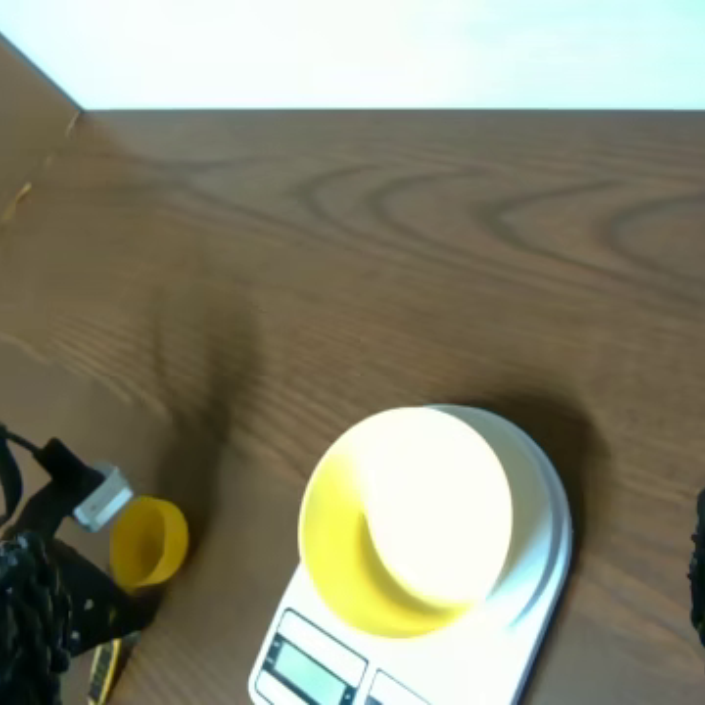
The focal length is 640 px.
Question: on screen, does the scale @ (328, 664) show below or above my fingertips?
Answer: below

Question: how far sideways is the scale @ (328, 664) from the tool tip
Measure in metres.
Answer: 0.017 m to the left

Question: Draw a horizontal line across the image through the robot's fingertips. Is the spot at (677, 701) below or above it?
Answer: below

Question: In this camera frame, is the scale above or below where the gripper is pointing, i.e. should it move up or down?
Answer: down

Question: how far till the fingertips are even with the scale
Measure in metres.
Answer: approximately 0.193 m

